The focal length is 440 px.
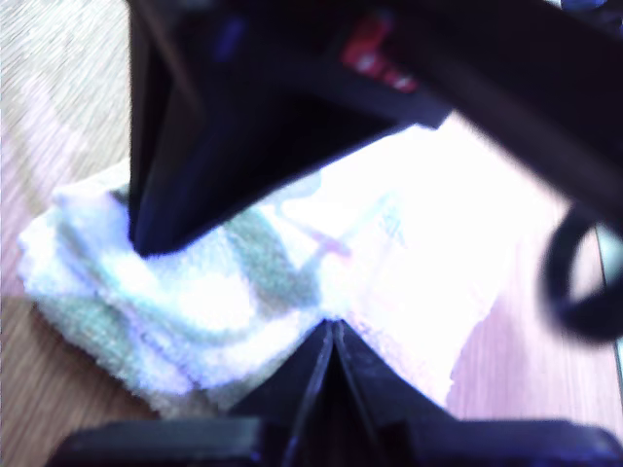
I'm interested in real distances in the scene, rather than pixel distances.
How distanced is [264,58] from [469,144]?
0.167 metres

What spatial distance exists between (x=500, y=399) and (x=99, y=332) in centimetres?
13.1

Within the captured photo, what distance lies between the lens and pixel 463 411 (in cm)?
14.7

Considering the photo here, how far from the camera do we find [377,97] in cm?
8.0

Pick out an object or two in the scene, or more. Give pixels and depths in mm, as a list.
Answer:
- cloth (419, 223): 171 mm

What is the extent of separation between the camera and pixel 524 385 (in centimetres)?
16.1

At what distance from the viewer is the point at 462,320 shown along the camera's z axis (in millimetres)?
159

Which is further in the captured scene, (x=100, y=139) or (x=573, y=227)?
(x=573, y=227)

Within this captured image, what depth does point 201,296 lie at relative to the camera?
123mm

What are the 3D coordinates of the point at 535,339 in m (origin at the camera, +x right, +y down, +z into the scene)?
(0.085, 0.039, 0.174)

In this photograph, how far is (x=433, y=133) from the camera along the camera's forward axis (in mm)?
203

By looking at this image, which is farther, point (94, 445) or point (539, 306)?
point (539, 306)

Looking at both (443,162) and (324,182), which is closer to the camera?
(324,182)

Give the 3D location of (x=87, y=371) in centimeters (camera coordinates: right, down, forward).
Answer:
(-5.8, 3.3, 11.2)

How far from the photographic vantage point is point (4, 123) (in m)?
0.134

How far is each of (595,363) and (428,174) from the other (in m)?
0.102

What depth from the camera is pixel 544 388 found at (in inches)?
6.45

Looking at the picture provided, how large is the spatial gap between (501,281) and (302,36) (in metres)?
0.148
